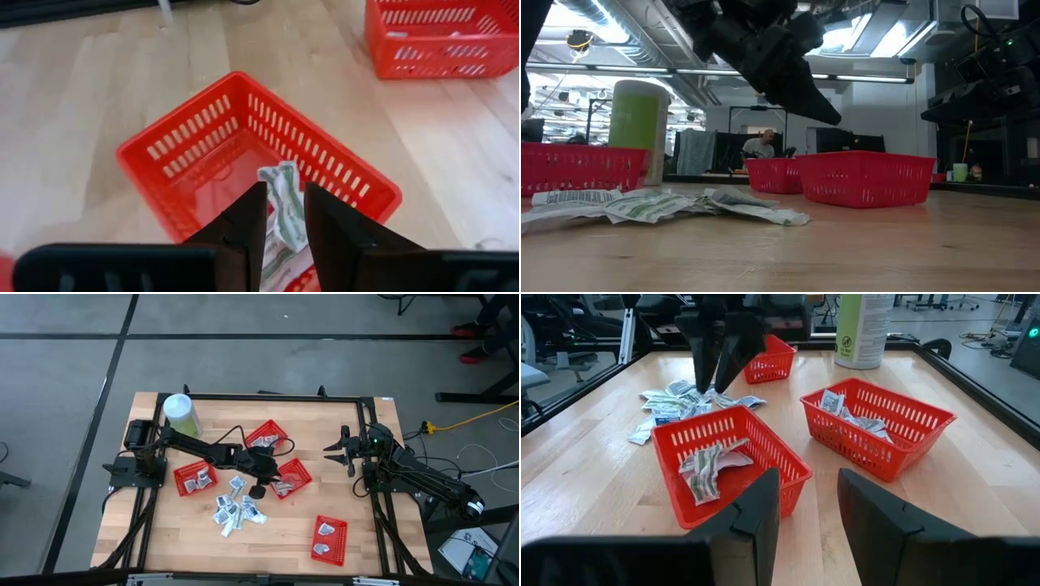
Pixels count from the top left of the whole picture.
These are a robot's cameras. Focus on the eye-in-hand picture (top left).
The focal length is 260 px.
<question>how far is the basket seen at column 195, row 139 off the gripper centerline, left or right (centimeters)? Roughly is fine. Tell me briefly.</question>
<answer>Roughly 7 centimetres left for the basket seen at column 195, row 139.</answer>
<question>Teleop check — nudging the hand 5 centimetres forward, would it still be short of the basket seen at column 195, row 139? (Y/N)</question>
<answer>Y</answer>
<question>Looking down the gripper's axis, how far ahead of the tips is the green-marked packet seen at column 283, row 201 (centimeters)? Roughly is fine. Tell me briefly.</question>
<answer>7 centimetres ahead.</answer>
